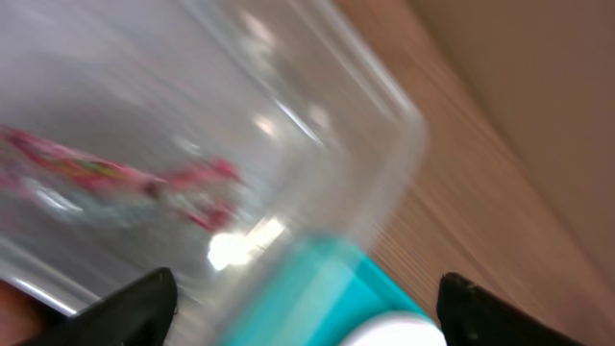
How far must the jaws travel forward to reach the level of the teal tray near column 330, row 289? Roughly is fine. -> 0.13m
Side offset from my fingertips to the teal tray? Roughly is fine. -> right 0.02m
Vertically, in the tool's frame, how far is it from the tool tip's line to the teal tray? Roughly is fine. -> down 0.14m
